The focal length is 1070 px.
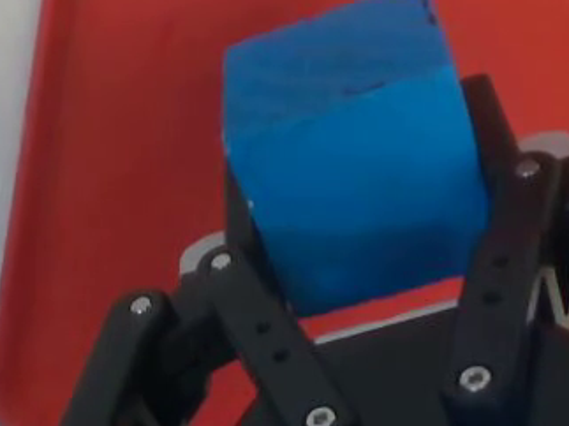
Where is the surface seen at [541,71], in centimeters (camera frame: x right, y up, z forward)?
(8.1, 4.4, 35.2)

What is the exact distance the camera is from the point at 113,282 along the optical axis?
401mm

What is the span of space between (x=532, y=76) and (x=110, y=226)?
0.153 metres

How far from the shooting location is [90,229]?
38.6 centimetres

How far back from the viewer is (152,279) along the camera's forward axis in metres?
0.400

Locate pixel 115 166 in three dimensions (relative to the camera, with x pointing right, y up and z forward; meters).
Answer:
(-0.059, 0.016, 0.371)

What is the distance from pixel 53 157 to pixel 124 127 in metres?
0.027

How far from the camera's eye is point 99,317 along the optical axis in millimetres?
411

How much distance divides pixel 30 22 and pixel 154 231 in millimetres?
87

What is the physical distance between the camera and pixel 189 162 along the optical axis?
0.370m

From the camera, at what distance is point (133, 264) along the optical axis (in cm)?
39.6

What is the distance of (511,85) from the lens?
1.164ft

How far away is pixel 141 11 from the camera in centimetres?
33.8

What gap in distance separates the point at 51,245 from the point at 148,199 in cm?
4.2

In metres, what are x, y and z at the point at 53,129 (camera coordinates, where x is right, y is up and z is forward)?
(-0.077, 0.028, 0.359)

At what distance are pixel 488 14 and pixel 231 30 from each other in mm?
79

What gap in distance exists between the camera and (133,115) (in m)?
0.359
